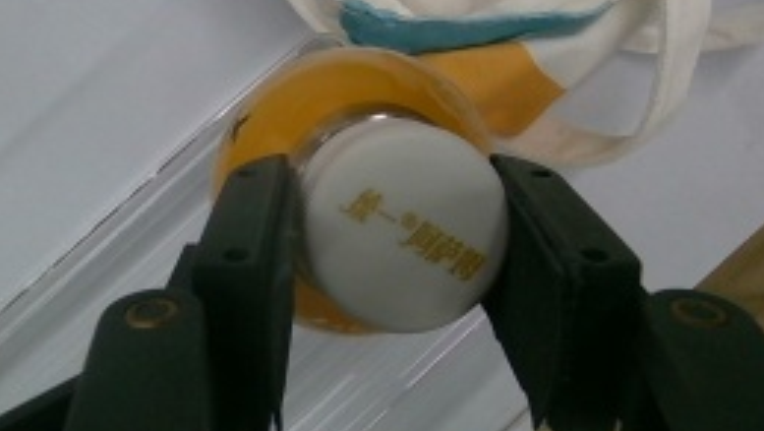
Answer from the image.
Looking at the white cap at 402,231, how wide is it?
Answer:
0.029 m
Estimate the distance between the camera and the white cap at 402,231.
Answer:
0.092 m
